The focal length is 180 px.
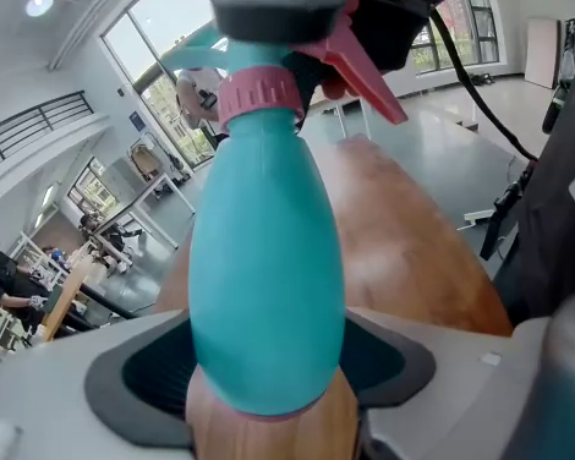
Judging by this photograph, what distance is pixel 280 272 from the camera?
74mm

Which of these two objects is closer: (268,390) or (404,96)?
(268,390)

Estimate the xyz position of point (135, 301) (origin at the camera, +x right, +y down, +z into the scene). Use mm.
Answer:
(-1672, 834, 1609)

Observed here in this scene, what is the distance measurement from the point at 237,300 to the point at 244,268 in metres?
0.014

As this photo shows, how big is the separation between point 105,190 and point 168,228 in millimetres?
3664

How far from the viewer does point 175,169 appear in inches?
148.52

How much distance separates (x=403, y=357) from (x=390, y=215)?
0.924 feet

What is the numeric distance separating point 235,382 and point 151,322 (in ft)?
0.174

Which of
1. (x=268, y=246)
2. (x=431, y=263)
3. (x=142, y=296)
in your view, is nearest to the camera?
(x=268, y=246)

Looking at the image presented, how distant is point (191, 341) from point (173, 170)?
188.38 inches

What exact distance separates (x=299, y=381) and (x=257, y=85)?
14.1cm

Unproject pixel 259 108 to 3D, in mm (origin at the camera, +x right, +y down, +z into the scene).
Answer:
(-11, -53, 71)

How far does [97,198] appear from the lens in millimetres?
3869

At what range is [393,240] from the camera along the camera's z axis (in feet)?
0.879

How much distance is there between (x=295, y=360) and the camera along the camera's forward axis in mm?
76

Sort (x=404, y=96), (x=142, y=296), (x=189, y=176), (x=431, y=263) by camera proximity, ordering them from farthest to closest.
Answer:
(x=189, y=176) > (x=404, y=96) > (x=142, y=296) > (x=431, y=263)

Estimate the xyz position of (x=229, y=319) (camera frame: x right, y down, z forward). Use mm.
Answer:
(-24, 39, 73)

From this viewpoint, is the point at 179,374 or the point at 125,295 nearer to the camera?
the point at 179,374

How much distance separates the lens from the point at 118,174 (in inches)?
133.42

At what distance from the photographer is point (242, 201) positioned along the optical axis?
0.074 m

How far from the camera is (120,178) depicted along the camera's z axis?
346.1 cm

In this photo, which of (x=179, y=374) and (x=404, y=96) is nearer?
(x=179, y=374)

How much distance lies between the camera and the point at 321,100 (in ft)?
3.392
